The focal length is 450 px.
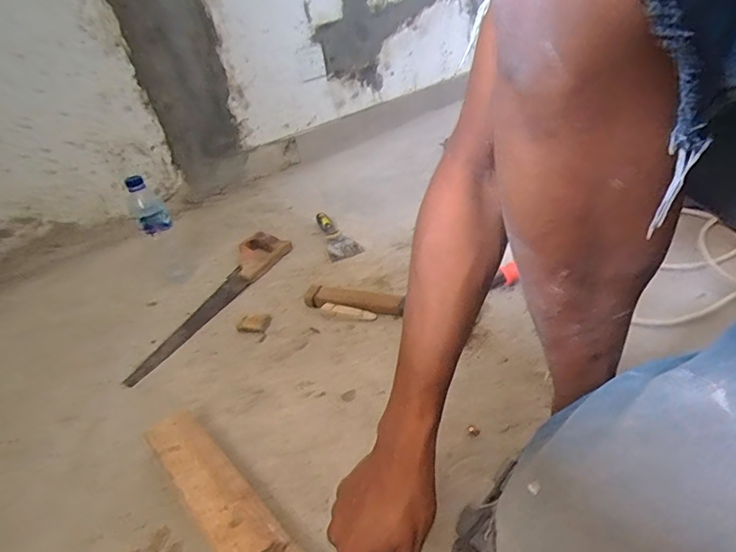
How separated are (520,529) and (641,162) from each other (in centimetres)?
20.8

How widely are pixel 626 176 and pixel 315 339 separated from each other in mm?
578

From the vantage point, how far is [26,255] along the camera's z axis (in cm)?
101.4

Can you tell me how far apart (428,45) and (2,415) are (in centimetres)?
159.5

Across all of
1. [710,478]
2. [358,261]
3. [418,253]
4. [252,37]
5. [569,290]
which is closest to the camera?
[710,478]

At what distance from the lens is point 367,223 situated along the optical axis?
3.496ft

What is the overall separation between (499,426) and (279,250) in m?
0.60

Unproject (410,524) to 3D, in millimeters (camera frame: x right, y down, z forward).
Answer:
(32, 185, 335)

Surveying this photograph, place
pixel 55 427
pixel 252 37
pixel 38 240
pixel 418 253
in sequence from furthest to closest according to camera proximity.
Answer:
1. pixel 252 37
2. pixel 38 240
3. pixel 55 427
4. pixel 418 253

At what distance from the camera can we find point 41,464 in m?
0.59

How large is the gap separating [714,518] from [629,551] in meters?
0.04

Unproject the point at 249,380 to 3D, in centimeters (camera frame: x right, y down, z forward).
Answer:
(-17.6, 15.5, 67.1)

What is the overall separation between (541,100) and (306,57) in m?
1.29

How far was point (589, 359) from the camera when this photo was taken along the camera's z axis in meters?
0.36

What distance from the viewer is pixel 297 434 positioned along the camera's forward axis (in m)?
0.58

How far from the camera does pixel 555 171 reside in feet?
0.73

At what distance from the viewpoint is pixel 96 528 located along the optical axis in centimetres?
50.2

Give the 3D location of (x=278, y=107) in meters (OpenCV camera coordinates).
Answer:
(-0.265, -0.500, 1.336)

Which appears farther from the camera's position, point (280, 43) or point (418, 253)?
point (280, 43)

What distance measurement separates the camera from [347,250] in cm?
95.5

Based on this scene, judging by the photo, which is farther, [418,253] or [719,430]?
[418,253]

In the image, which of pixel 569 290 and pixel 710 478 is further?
pixel 569 290

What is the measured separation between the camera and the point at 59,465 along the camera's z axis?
58.5 cm
